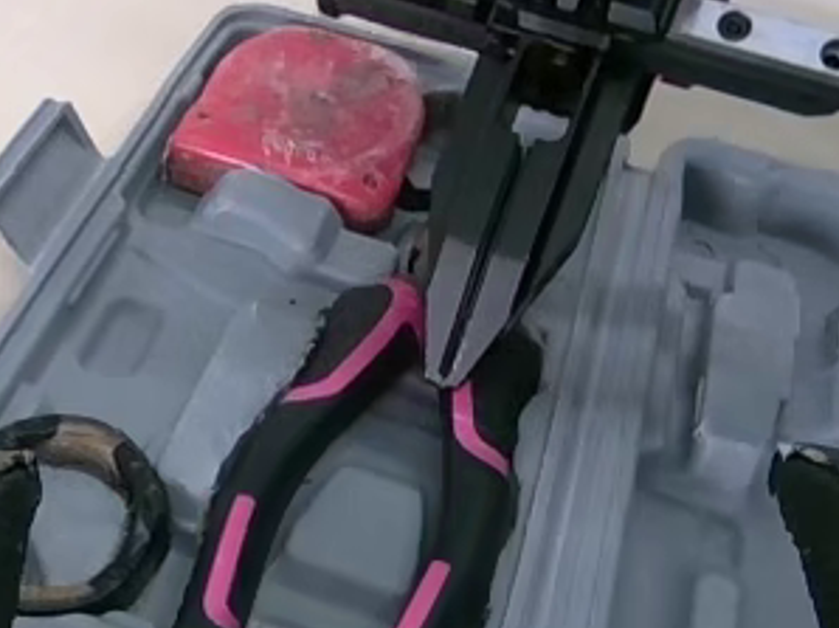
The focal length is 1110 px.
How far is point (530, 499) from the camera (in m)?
0.230
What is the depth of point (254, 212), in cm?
26.9
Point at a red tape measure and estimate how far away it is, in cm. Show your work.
Pixel: (285, 122)
Endpoints: (198, 96), (419, 144)
Size in the image = √((419 - 198)² + (144 - 96)²) = 226 px
Physical size ≈ 5.9 cm
Distance = focal length × physical size / size in the image = 1110 × 5.9 / 226 = 29.0 cm
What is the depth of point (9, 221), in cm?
24.5
